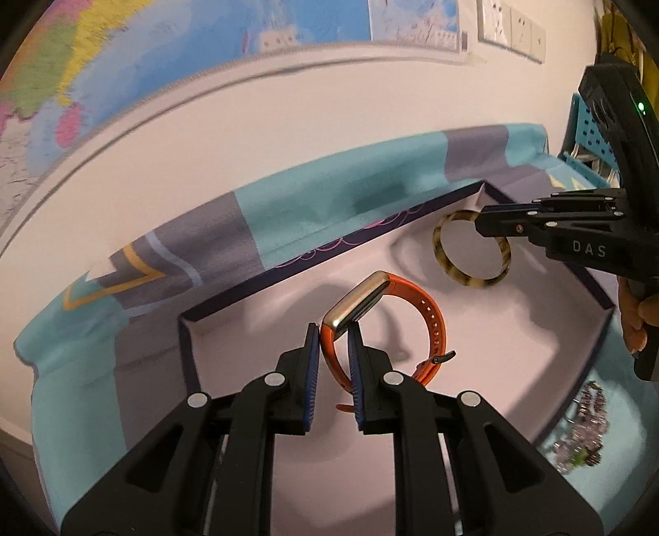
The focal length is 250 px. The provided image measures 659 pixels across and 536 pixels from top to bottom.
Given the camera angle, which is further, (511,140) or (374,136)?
(511,140)

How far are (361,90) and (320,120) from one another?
2.08 inches

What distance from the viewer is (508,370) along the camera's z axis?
0.425 ft

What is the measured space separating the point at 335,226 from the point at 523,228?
0.174 m

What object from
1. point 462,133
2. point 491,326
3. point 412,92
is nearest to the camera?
point 491,326

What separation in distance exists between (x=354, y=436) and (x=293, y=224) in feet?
0.629

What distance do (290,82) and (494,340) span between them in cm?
25.6

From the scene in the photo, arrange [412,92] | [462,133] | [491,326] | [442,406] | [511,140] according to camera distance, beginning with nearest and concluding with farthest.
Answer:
[442,406], [491,326], [412,92], [462,133], [511,140]

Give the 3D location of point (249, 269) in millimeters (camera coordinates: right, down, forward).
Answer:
(-69, 3, 207)

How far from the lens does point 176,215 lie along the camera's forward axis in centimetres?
20.0

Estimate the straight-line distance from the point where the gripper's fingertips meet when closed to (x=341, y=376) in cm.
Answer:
2.5

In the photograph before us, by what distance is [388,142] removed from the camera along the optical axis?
248 mm

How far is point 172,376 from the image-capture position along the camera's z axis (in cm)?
14.8

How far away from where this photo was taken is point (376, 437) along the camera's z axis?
118 mm

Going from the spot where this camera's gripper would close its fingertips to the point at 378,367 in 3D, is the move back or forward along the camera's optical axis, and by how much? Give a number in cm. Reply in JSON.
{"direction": "back", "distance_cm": 4.5}

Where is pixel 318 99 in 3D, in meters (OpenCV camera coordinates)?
(-0.012, -0.149, 0.192)

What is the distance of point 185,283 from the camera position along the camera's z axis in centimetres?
22.5

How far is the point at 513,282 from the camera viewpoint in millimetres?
171

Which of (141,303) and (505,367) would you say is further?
(141,303)

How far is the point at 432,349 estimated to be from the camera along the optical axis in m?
0.126

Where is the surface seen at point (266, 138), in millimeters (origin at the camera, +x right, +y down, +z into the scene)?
(-57, -112, 197)

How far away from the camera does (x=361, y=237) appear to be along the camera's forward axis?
0.605ft

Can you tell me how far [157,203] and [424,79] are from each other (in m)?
0.303

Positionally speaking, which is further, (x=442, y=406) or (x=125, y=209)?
(x=125, y=209)

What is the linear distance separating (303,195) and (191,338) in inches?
6.18

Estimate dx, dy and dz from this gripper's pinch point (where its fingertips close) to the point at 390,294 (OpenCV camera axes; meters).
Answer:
(0.033, -0.019, 0.007)

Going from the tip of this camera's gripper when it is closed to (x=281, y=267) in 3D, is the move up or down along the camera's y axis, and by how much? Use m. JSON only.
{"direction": "up", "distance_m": 0.034}
